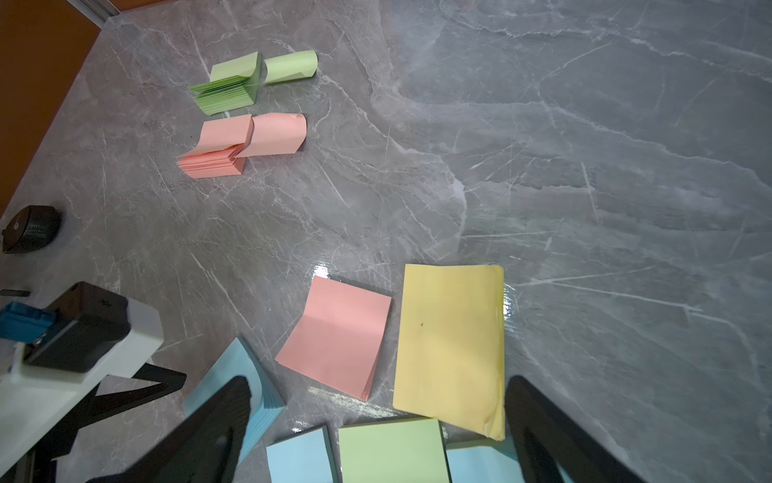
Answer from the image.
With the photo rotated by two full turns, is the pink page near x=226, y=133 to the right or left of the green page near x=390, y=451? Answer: left
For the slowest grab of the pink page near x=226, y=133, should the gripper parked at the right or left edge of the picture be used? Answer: right
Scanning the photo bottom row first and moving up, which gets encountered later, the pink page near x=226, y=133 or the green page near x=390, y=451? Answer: the pink page
